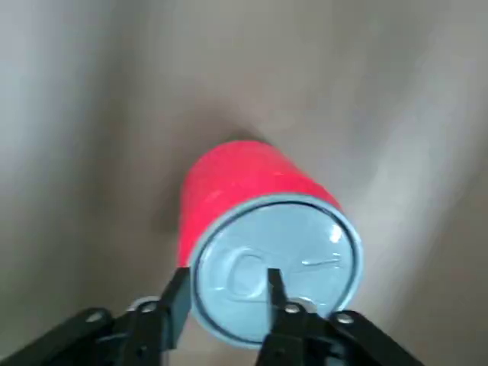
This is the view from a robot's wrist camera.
How far forward along the gripper's pointing direction does the can sit relative to the gripper's fingertips?
A. 0.025 m B. 0.013 m C. 0.093 m D. 0.048 m
C
How far do the fingertips need to slide left or right to match up with the can?
Right 0.015 m
